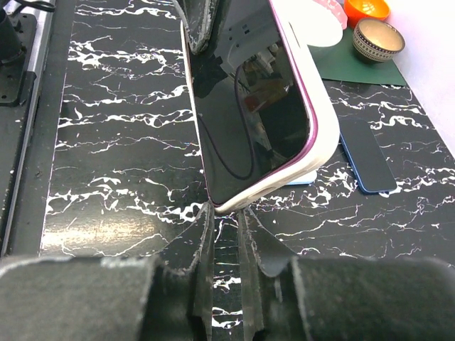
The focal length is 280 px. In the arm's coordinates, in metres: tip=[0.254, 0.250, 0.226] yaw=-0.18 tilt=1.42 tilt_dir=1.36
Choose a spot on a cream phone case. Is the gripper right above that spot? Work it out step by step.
Cream phone case: at (321, 138)
Going straight down, the gripper lands at: (227, 209)
Error right in the image ≈ 0.015 m
Error up in the image ≈ -0.004 m
Image right, in the arm's axes = (cos(yaw), sin(yaw)) = (cos(-0.18), sin(-0.18)) = (0.984, -0.179)
Image up, in the arm's axes = (-sin(yaw), cos(yaw)) = (0.179, 0.984)
Move = error right × image right + error up × image up = 0.015 × (0.984, -0.179) + (-0.004) × (0.179, 0.984) = (0.014, -0.007) m
Target = tip + move = (0.254, 0.250) + (0.014, -0.007) = (0.268, 0.243) m
Length of the move = √(0.014² + (-0.007)²) = 0.016 m
Lined up (within 0.02 m)? 0.016 < 0.02, so yes
